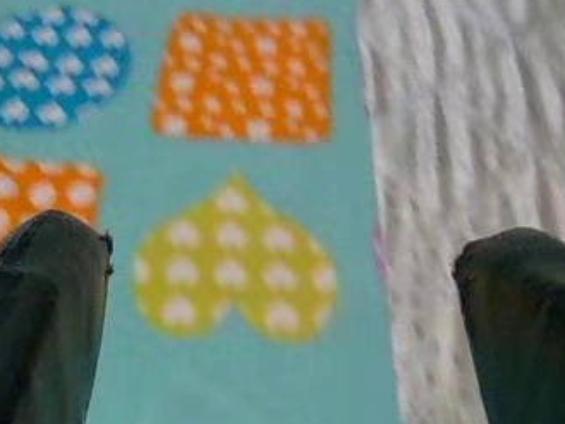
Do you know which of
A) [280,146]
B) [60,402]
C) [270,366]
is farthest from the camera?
[280,146]

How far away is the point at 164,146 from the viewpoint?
50.0cm

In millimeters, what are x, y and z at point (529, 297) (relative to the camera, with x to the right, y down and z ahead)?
(28, 10, 84)

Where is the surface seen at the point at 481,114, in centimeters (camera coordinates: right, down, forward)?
(15.2, -7.5, 55.6)

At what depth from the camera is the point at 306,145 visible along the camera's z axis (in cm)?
51.3

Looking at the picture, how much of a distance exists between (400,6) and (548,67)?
134 millimetres

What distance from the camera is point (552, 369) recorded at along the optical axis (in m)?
0.078

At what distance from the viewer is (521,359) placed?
8.7 cm

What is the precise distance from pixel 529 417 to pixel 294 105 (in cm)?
46.3

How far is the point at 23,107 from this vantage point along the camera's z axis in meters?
0.511

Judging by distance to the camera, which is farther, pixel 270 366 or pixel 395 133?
pixel 395 133

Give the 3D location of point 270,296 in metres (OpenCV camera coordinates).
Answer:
(-0.009, 0.052, 0.437)

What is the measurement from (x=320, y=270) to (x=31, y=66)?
0.280 metres

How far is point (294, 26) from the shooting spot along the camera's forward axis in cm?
58.8

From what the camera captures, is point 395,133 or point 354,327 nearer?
point 354,327

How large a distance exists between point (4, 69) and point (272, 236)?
0.254 m

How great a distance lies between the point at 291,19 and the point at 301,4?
23 mm

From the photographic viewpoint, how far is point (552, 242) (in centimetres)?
9.5

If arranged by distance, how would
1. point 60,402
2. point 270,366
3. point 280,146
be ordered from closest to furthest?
1. point 60,402
2. point 270,366
3. point 280,146

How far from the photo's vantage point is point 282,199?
1.580 ft

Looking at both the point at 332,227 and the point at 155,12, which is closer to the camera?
the point at 332,227

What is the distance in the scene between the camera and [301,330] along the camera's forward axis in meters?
0.425

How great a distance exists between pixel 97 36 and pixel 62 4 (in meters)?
0.053
